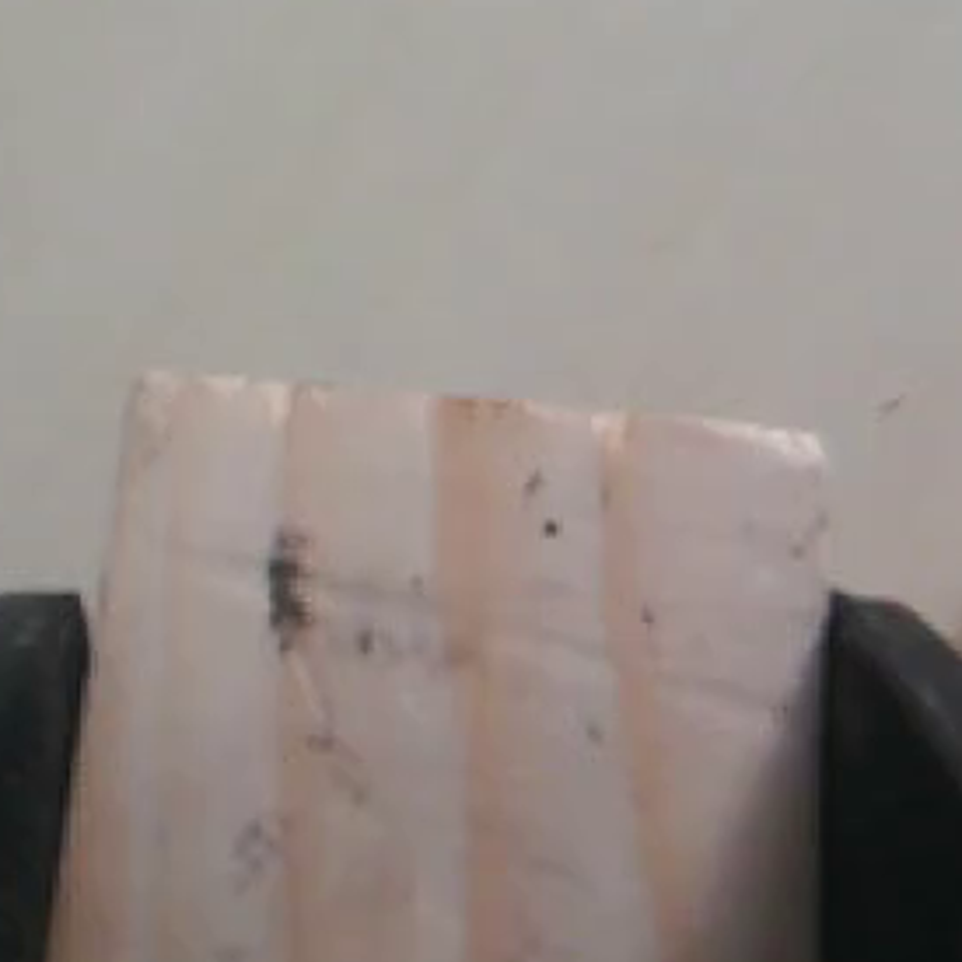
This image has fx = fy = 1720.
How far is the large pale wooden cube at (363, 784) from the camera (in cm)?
10.7
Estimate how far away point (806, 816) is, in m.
0.11
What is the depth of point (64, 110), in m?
0.37
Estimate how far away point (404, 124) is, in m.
0.36
